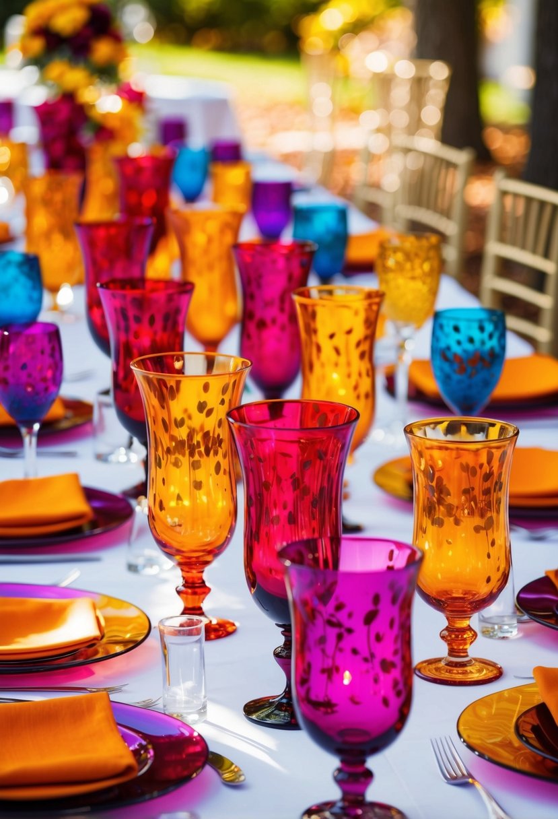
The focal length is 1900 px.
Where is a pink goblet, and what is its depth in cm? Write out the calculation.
Pixel: (272, 310)
Edge pixels: (270, 397), (272, 242)
Size in pixels = √((272 − 270)² + (397 − 242)²) = 155 px
Actual size ≈ 13.7 cm
Depth = focal length × actual size ÷ size in pixels = 1900 × 13.7 ÷ 155 = 167.9 cm
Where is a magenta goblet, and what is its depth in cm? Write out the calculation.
Pixel: (288, 506)
Edge pixels: (266, 725), (298, 401)
Size in pixels = √((298 − 266)² + (725 − 401)²) = 326 px
Actual size ≈ 21.1 cm
Depth = focal length × actual size ÷ size in pixels = 1900 × 21.1 ÷ 326 = 123.0 cm
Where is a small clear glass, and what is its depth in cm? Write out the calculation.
Pixel: (184, 667)
Edge pixels: (181, 614), (188, 724)
Size in pixels = √((188 − 181)² + (724 − 614)²) = 110 px
Actual size ≈ 7.1 cm
Depth = focal length × actual size ÷ size in pixels = 1900 × 7.1 ÷ 110 = 122.6 cm
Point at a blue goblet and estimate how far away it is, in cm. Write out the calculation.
Pixel: (467, 355)
Edge pixels: (464, 414), (471, 307)
Size in pixels = √((471 − 464)² + (414 − 307)²) = 107 px
Actual size ≈ 9.3 cm
Depth = focal length × actual size ÷ size in pixels = 1900 × 9.3 ÷ 107 = 165.1 cm
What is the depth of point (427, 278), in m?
1.86
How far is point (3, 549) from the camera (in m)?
1.52
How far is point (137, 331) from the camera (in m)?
1.56
